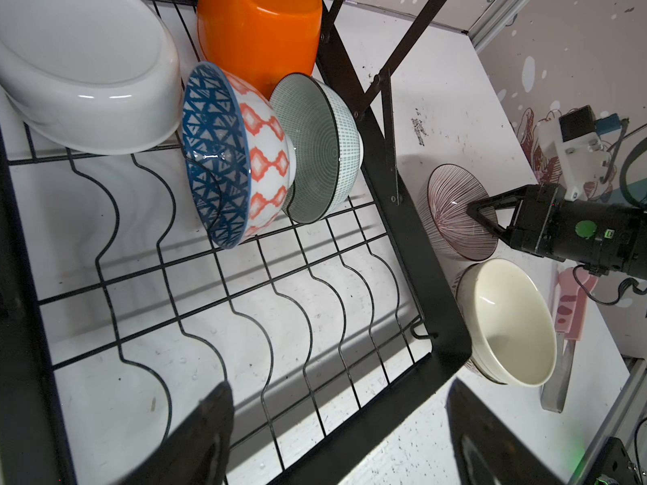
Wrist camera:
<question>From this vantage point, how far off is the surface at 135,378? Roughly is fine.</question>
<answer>Looks like 0.20 metres.</answer>
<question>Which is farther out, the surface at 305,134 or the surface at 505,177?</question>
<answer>That's the surface at 505,177.</answer>
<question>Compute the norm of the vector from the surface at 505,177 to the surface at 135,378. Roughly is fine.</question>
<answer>Somewhere around 0.58 metres.</answer>
